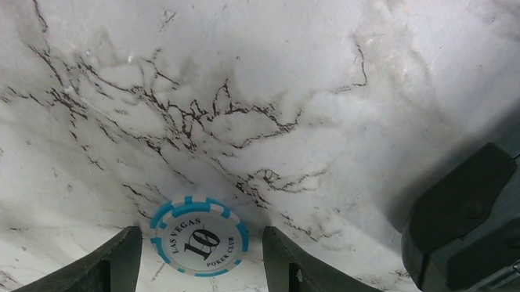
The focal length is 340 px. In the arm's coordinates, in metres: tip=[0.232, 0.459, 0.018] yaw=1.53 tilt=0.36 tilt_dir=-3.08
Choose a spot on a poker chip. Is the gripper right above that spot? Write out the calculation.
Poker chip: pixel (200, 240)
Where the gripper would land: (203, 230)
Error right in the picture ≈ -0.002 m
Error up in the picture ≈ -0.006 m
Picture right, in the arm's axes = (cos(yaw), sin(yaw)) = (cos(1.53), sin(1.53)) = (0.041, 0.999)
Picture up, in the arm's axes = (-sin(yaw), cos(yaw)) = (-0.999, 0.041)
Move = error right * picture right + error up * picture up = -0.002 * (0.041, 0.999) + (-0.006) * (-0.999, 0.041) = (0.006, -0.002) m
Goal = tip + move = (0.232, 0.459) + (0.006, -0.002) = (0.238, 0.457) m
Distance to move = sqrt(0.006^2 + (-0.002)^2) = 0.006 m
Lined up (within 0.02 m)? 0.006 < 0.02, so yes
